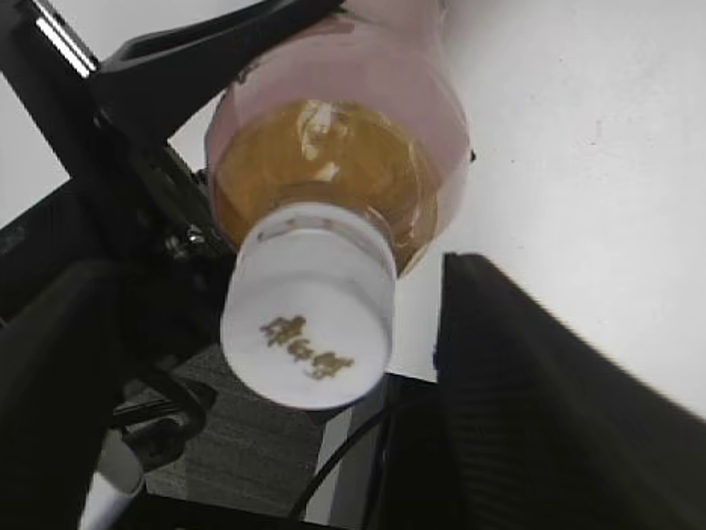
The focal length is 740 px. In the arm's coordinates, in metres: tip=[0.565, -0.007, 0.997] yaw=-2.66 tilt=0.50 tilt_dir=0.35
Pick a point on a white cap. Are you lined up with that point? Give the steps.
White cap: pixel (306, 320)
Spot straight below the gripper: (329, 257)
Gap right in the picture ≈ -0.002 m
Gap up in the picture ≈ -0.010 m
Picture right, in the arm's axes = (cos(yaw), sin(yaw)) = (cos(-2.66), sin(-2.66)) = (-0.886, -0.463)
Picture up, in the arm's axes = (-sin(yaw), cos(yaw)) = (0.463, -0.886)
Move = gap right × picture right + gap up × picture up = -0.002 × (-0.886, -0.463) + (-0.010) × (0.463, -0.886) = (-0.003, 0.010) m
New position = tip + move = (0.565, -0.007) + (-0.003, 0.010) = (0.562, 0.003) m
Length of the move = √((-0.003)² + 0.010²) = 0.010 m
Lined up (within 0.02 m)? 0.010 < 0.02, so yes
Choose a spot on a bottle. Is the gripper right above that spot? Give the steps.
Bottle: pixel (337, 142)
Spot straight below the gripper: (329, 257)
Gap right in the picture ≈ -0.016 m
Gap up in the picture ≈ 0.008 m
Picture right, in the arm's axes = (cos(yaw), sin(yaw)) = (cos(-2.66), sin(-2.66)) = (-0.886, -0.463)
Picture up, in the arm's axes = (-sin(yaw), cos(yaw)) = (0.463, -0.886)
Move = gap right × picture right + gap up × picture up = -0.016 × (-0.886, -0.463) + 0.008 × (0.463, -0.886) = (0.018, 0.000) m
New position = tip + move = (0.565, -0.007) + (0.018, 0.000) = (0.583, -0.007) m
Length of the move = √(0.018² + 0.000²) = 0.018 m
Lined up (within 0.02 m)? 0.018 < 0.02, so yes
